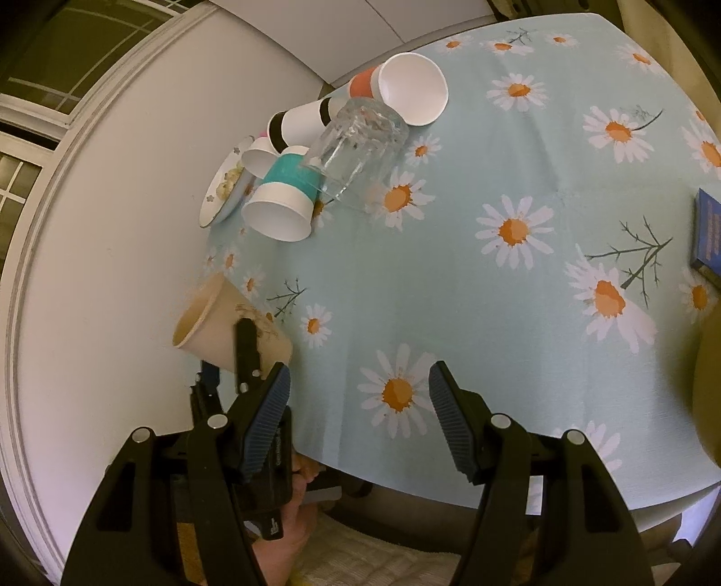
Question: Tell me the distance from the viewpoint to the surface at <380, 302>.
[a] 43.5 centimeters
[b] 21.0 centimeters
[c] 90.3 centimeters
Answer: [b] 21.0 centimeters

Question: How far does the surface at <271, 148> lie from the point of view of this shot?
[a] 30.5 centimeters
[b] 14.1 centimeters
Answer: [a] 30.5 centimeters

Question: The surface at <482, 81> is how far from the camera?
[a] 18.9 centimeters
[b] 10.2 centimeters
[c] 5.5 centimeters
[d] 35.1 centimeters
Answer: [a] 18.9 centimeters

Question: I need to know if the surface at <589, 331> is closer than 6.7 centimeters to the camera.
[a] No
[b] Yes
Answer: [a] No

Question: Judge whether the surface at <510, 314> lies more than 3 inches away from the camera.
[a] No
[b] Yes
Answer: [b] Yes

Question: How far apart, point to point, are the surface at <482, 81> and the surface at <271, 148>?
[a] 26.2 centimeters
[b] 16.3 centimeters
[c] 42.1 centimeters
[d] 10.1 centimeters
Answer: [a] 26.2 centimeters

